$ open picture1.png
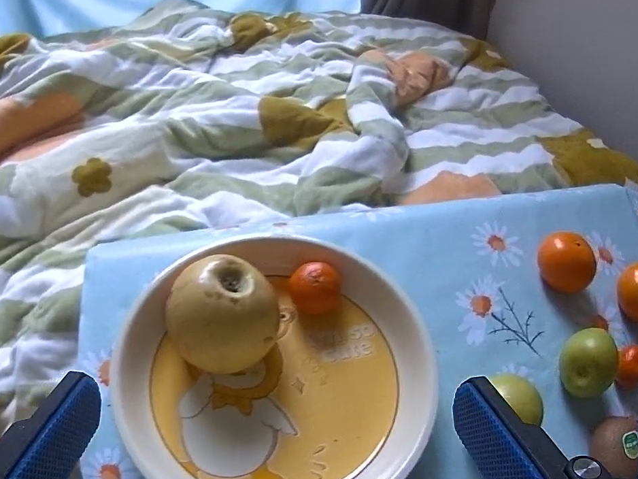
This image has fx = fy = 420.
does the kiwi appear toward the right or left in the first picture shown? right
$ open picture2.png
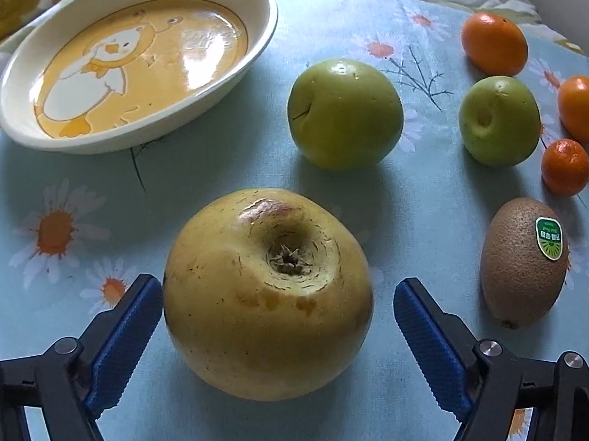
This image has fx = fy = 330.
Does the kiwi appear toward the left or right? right
